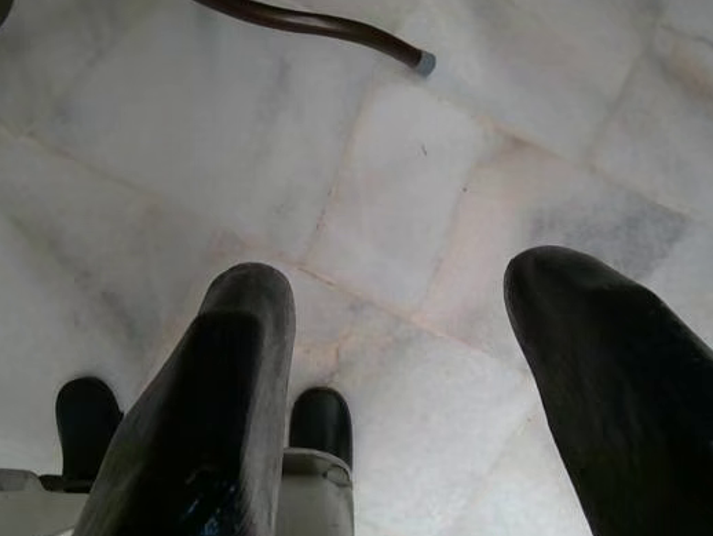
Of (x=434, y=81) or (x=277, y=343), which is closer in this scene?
(x=277, y=343)

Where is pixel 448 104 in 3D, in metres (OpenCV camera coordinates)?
(0.110, -0.197, 0.672)

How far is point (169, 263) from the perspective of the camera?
0.653 m

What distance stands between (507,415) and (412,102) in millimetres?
383

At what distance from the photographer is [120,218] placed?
2.153 ft

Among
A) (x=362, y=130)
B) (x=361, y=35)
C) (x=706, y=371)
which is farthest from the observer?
(x=362, y=130)

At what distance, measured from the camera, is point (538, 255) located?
0.101 meters

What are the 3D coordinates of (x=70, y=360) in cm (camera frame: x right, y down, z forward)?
(-33.4, 10.8, 64.3)

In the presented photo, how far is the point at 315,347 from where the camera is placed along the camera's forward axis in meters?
0.647

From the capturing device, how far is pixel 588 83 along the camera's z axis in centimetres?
67.9

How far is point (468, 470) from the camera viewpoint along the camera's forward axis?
64.0 cm

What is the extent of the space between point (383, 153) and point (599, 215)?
265mm

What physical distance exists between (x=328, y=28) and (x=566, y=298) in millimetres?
544

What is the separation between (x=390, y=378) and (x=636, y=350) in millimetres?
590

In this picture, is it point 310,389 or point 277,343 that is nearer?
point 277,343

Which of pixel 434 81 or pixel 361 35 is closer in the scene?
pixel 361 35

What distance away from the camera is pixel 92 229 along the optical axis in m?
0.655

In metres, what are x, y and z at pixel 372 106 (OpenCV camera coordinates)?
(0.019, -0.193, 0.670)

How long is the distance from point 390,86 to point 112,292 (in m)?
0.412

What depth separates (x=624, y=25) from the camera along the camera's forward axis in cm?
68.7

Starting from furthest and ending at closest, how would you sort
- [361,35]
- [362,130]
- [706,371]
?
[362,130] > [361,35] > [706,371]

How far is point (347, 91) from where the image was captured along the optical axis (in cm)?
67.1

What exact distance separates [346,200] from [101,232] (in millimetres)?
294
